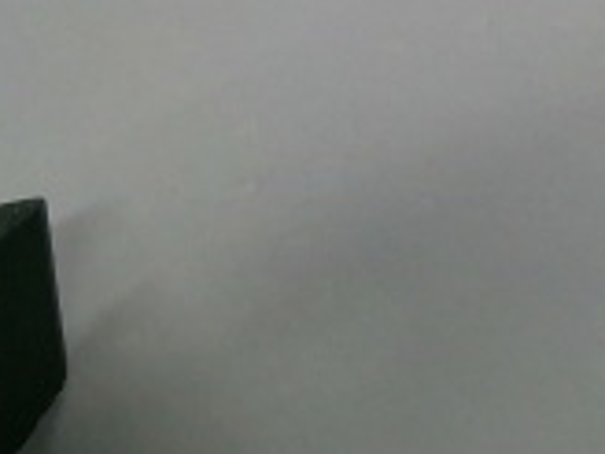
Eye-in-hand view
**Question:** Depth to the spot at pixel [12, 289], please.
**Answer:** 8.0 centimeters

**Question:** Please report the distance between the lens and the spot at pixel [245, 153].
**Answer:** 11.4 centimeters

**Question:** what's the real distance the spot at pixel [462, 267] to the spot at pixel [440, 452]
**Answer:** 2.3 centimeters

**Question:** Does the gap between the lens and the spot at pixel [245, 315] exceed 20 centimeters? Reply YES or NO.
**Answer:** NO

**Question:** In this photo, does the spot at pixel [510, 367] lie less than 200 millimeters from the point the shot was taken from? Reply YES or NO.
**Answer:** YES

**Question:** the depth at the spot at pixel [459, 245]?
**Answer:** 10.5 centimeters

